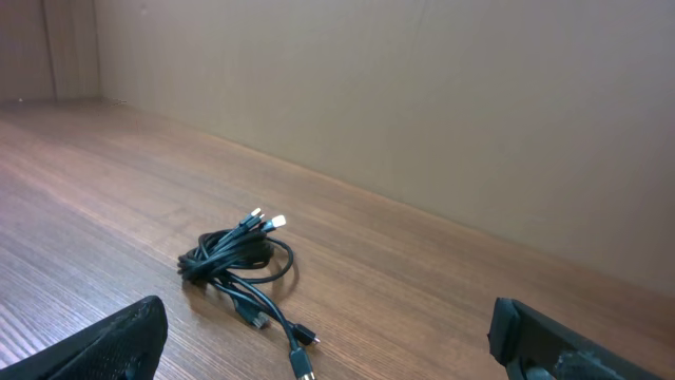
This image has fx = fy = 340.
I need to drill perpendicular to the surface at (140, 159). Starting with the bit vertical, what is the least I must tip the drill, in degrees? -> 0
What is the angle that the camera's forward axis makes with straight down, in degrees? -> 66
